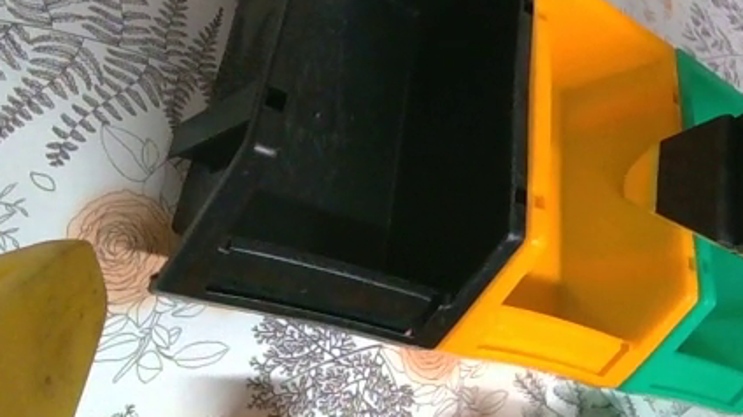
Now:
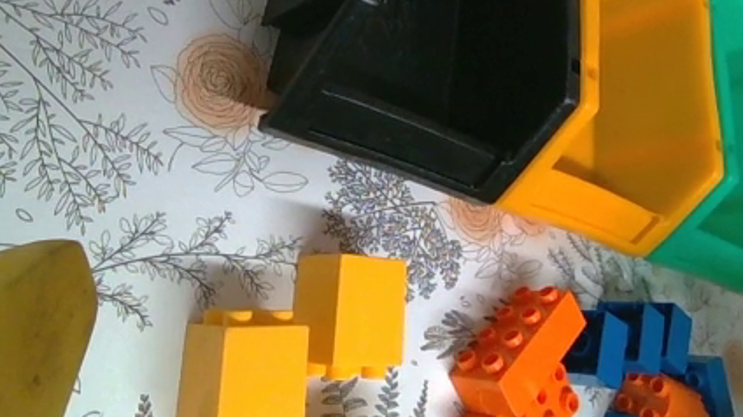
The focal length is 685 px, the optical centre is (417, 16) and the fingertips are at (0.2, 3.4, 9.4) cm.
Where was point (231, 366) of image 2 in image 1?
out of view
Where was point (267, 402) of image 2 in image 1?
out of view
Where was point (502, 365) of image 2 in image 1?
out of view
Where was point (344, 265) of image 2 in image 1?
out of view
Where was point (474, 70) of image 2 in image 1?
[415, 188]
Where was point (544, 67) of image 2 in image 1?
[487, 195]
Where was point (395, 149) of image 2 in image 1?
[314, 302]
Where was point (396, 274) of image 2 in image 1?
out of view
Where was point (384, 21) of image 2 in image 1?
[316, 138]
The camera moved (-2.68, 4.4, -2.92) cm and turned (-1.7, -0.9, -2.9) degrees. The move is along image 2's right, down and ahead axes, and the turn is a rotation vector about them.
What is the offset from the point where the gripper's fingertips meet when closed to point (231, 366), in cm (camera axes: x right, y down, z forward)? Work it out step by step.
In image 1: out of view, so can't triangulate
Estimated depth ~ 21.6 cm
Right of the camera = (x - centre x) * depth / focal length = (231 - 417) * 21.6 / 685 = -5.9 cm
Down from the camera = (y - centre y) * depth / focal length = (366 - 16) * 21.6 / 685 = 11.0 cm
From the fingertips = (right, down, depth) - fingertips = (-5.9, 11.0, 21.6) - (0.2, 3.4, 9.4) = (-6.1, 7.6, 12.2) cm
Between the fingers? no
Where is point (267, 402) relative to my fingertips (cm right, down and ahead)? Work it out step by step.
In image 1: out of view, so can't triangulate
Estimated depth ~ 22.0 cm
Right of the camera = (x - centre x) * depth / focal length = (267 - 417) * 22.0 / 685 = -4.8 cm
Down from the camera = (y - centre y) * depth / focal length = (402 - 16) * 22.0 / 685 = 12.4 cm
From the fingertips = (right, down, depth) - fingertips = (-4.8, 12.4, 22.0) - (0.2, 3.4, 9.4) = (-5.0, 9.0, 12.6) cm
Between the fingers? no
